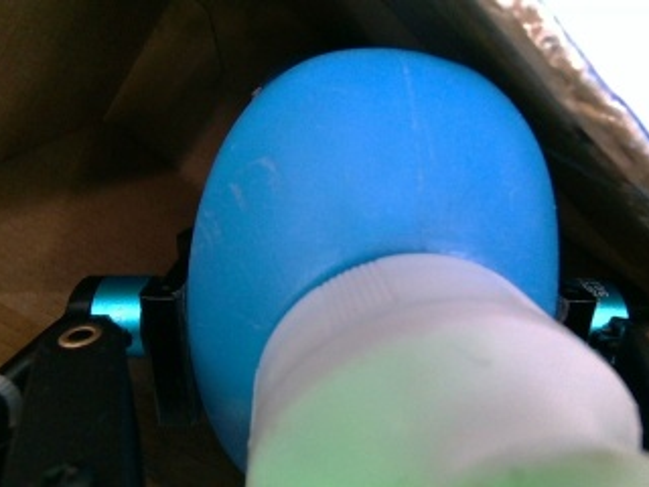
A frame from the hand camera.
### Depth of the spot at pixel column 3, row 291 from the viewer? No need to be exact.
around 3 inches

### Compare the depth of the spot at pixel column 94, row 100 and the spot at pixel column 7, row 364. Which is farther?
the spot at pixel column 94, row 100

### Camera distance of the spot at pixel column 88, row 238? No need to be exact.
around 5 inches

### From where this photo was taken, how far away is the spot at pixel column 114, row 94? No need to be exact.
around 8 inches

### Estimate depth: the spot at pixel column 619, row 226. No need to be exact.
around 3 inches

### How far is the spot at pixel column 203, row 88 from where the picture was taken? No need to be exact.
around 8 inches

